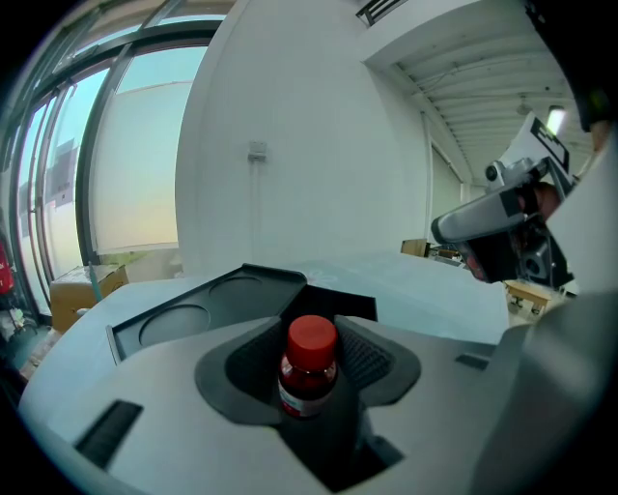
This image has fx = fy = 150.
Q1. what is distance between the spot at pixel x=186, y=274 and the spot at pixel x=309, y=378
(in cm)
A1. That's roughly 74.9 centimeters.

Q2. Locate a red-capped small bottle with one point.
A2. x=309, y=368

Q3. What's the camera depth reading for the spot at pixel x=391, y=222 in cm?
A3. Roughly 114.1 centimeters from the viewpoint.

